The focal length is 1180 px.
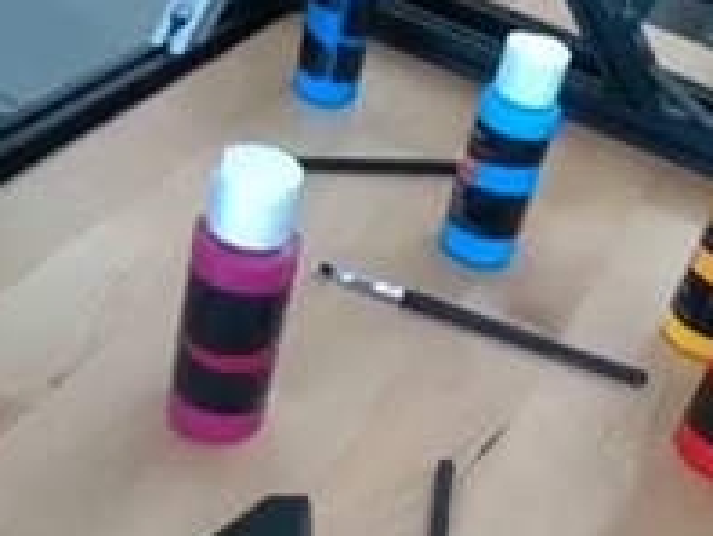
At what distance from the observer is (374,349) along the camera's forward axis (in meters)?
0.46

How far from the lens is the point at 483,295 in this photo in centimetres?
50.3

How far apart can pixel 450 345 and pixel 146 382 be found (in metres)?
0.12

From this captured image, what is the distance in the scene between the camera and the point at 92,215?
19.43 inches

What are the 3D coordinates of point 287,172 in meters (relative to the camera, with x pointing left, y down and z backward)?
(0.020, -0.028, -0.358)

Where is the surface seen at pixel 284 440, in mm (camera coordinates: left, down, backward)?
(25, 60, -407)

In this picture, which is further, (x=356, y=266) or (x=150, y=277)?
(x=356, y=266)

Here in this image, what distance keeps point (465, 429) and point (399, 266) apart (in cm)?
10.2

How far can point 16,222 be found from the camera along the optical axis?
481mm

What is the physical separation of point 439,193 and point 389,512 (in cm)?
21.7

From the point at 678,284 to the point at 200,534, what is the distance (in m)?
0.28

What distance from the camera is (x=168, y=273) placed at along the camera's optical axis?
47.3cm

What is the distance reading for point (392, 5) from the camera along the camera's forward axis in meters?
0.71

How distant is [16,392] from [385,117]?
11.19 inches

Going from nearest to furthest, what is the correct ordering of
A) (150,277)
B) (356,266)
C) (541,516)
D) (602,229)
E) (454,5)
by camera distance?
1. (541,516)
2. (150,277)
3. (356,266)
4. (602,229)
5. (454,5)

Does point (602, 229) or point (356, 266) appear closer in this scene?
point (356, 266)

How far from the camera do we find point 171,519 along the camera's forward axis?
36.7cm

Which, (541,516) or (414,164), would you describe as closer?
(541,516)

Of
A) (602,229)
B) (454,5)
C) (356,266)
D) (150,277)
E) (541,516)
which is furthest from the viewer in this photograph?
(454,5)

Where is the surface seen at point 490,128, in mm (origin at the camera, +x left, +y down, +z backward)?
(-56, -57, -491)

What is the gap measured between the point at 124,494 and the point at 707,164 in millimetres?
401

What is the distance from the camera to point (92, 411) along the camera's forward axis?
1.313 feet

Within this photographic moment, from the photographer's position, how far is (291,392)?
0.43m
